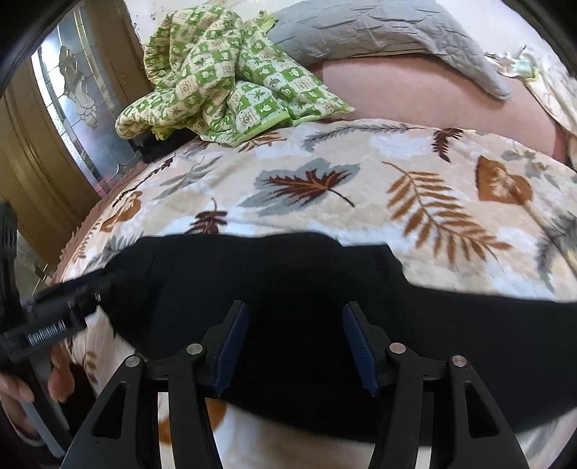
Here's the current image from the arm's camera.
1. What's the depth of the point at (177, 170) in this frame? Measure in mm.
About 434 mm.
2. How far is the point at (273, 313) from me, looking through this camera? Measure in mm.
About 149 mm.
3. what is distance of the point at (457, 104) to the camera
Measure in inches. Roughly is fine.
About 12 in.
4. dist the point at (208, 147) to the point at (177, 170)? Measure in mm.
About 91 mm.
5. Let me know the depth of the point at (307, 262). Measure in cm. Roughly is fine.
About 17 cm.
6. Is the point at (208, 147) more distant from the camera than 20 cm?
Yes.
